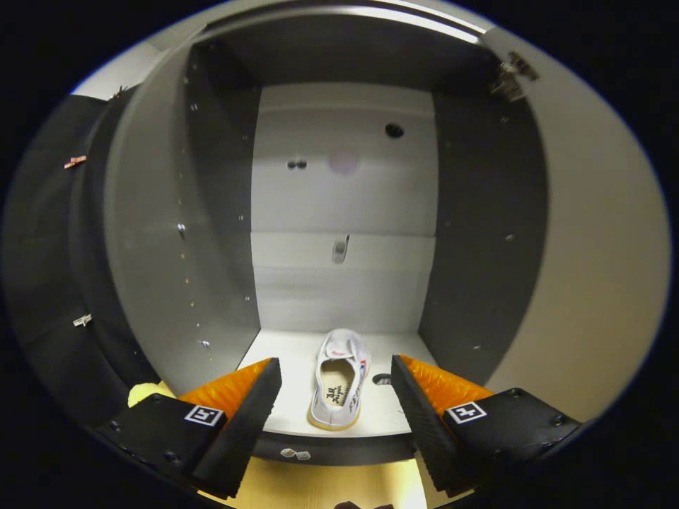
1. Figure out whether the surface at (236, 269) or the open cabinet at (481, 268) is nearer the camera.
open cabinet at (481, 268)
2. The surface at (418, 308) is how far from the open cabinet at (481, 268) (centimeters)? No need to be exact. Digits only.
23
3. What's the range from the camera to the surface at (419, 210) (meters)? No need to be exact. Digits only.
0.40
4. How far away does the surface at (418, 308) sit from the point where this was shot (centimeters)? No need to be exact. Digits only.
45
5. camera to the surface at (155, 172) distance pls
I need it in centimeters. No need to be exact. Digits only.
13
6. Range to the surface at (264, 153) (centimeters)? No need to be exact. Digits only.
36
